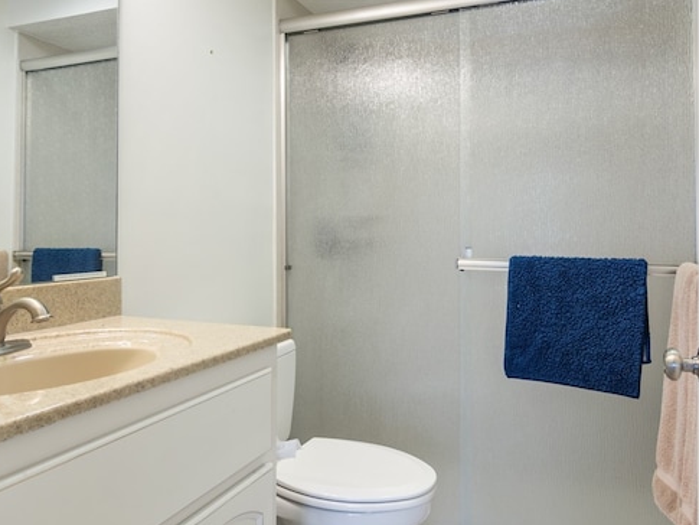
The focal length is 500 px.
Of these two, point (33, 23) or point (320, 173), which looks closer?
point (33, 23)

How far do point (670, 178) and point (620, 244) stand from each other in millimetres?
245

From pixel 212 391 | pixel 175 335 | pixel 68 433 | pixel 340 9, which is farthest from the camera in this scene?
pixel 340 9

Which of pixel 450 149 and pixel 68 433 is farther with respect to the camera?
pixel 450 149

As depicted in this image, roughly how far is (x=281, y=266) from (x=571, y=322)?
1099 mm

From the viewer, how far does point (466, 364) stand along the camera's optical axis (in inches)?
69.7

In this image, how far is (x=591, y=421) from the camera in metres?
1.60

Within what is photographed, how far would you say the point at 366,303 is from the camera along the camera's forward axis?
1.92 meters

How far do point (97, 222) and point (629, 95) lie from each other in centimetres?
160

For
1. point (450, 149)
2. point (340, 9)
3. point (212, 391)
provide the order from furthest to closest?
point (340, 9), point (450, 149), point (212, 391)

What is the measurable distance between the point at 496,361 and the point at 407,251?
1.65ft

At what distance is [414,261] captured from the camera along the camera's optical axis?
184cm

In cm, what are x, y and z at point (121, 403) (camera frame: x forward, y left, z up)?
(74, 32, -20)

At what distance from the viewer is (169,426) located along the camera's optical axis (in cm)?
82

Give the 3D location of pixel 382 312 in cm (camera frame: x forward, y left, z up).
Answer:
(190, -13, -19)

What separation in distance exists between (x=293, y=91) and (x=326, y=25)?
11.0 inches

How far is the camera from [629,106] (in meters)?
1.52

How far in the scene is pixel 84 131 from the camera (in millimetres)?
1329

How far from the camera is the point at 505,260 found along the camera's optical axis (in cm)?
168

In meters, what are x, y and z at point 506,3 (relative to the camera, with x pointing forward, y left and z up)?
(1.67, -0.53, 0.88)

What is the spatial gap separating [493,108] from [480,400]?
1.01 metres

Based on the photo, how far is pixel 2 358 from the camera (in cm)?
94

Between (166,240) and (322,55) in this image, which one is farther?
(322,55)
